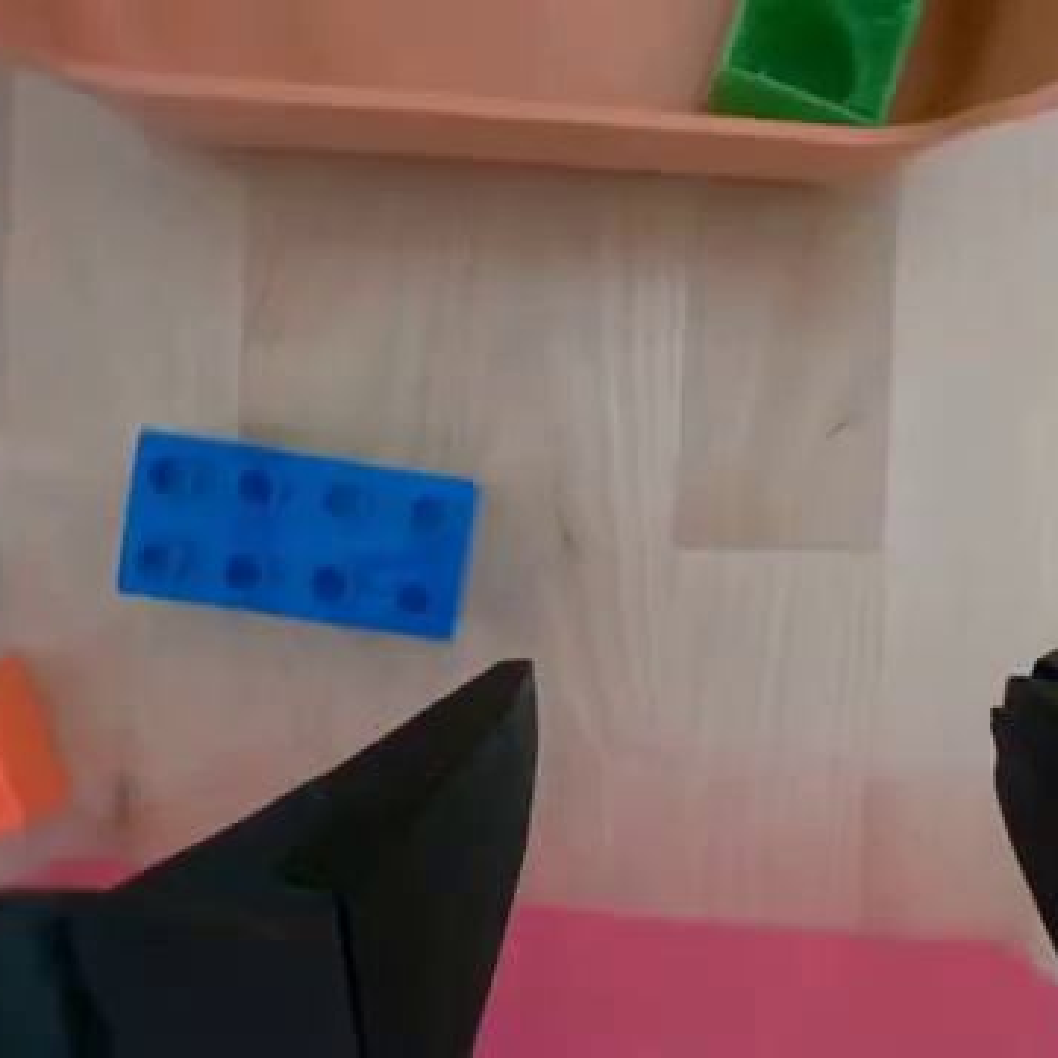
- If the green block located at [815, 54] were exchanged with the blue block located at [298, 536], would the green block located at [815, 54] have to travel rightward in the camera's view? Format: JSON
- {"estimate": "no"}
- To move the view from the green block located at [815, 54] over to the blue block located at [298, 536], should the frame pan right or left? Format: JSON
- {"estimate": "left"}
